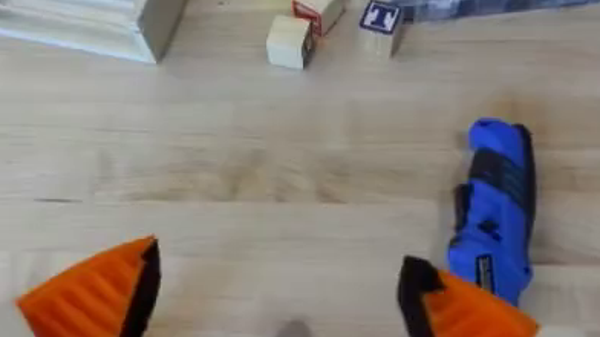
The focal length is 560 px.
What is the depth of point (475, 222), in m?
0.380
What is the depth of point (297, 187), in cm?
44.0
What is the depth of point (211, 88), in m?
0.478
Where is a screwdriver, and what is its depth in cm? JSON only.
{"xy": [493, 209], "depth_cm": 38.0}
